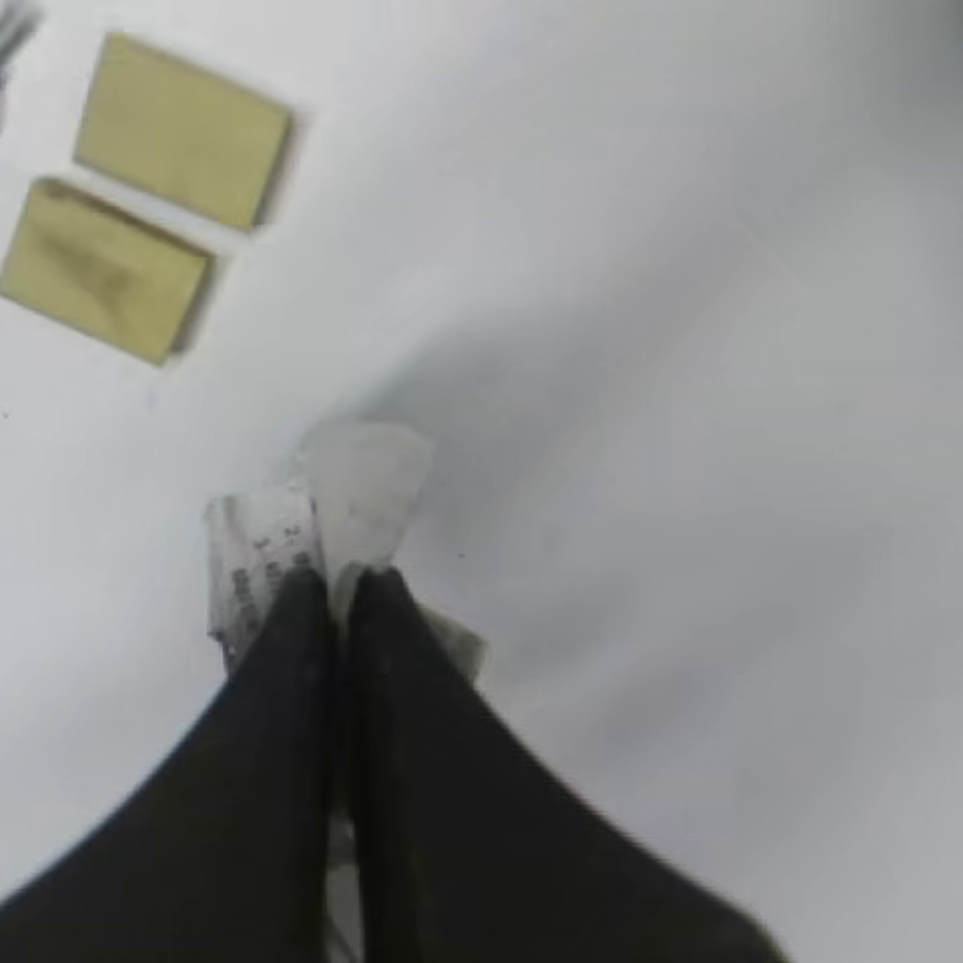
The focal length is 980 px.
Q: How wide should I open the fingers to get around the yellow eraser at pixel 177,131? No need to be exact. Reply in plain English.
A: In reality, the yellow eraser at pixel 177,131 is 2 centimetres wide.
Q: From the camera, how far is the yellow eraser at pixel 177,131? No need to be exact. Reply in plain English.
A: Relative to the camera, the yellow eraser at pixel 177,131 sits at a depth of 16 centimetres.
